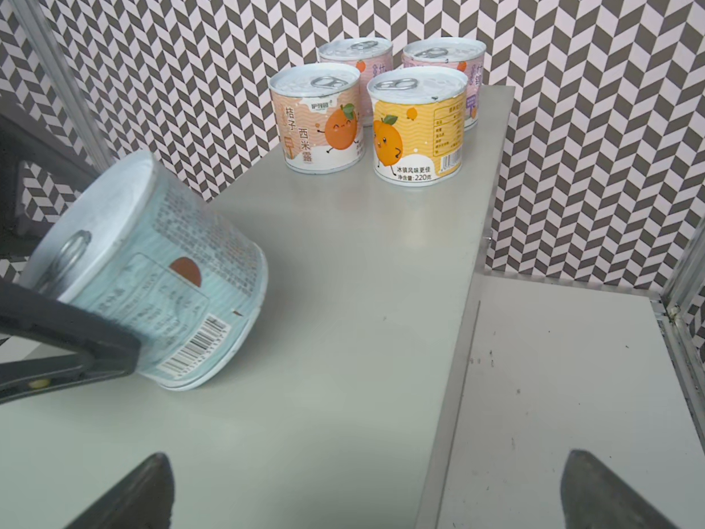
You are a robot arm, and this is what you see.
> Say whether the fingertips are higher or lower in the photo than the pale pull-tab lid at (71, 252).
Lower.
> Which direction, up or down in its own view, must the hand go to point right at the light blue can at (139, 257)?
Up.
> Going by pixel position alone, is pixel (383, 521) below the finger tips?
Yes.
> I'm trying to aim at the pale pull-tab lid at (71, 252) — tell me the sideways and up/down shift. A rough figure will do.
10 cm left and 3 cm up.
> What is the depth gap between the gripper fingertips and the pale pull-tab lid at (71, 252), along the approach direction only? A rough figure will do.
6 cm.
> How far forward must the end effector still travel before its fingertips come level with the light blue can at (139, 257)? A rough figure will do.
5 cm.
